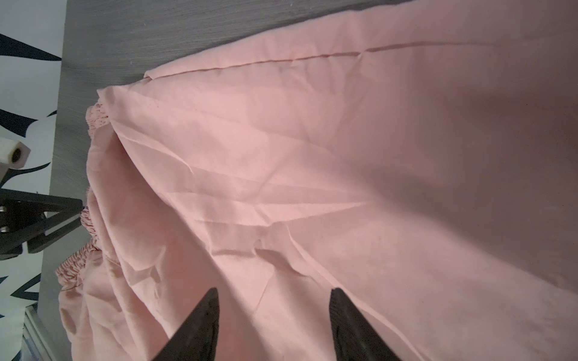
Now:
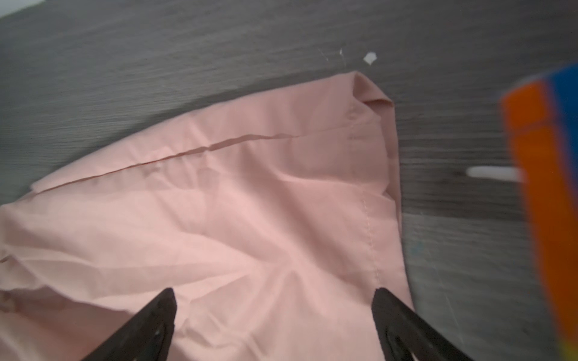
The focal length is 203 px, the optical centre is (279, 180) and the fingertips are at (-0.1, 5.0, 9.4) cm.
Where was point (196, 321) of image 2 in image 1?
[274, 244]
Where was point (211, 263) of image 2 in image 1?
[311, 189]
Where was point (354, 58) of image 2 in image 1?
out of view
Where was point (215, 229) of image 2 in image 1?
[341, 145]
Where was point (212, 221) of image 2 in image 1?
[341, 136]
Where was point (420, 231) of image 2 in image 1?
out of view
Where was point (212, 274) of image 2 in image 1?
[309, 200]
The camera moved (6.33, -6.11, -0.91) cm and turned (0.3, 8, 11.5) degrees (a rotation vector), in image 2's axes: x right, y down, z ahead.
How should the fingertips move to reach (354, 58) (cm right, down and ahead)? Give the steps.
Match in image 1: out of view, so can't triangulate
Depth by eye ≈ 13.7 cm
Right of the camera ≈ 5.1 cm
Down from the camera ≈ -7.7 cm
From the fingertips = (right, down, depth) - fingertips = (5.1, -7.7, 13.7) - (-0.1, 5.0, 9.4) = (5.2, -12.7, 4.3) cm
Between the fingers? no
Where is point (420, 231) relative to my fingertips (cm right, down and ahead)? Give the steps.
Match in image 1: out of view, so can't triangulate
Depth by eye ≈ 12.9 cm
Right of the camera ≈ 9.0 cm
Down from the camera ≈ 3.0 cm
From the fingertips = (right, down, depth) - fingertips = (9.0, 3.0, 12.9) - (-0.1, 5.0, 9.4) = (9.1, -2.0, 3.5) cm
Between the fingers? no
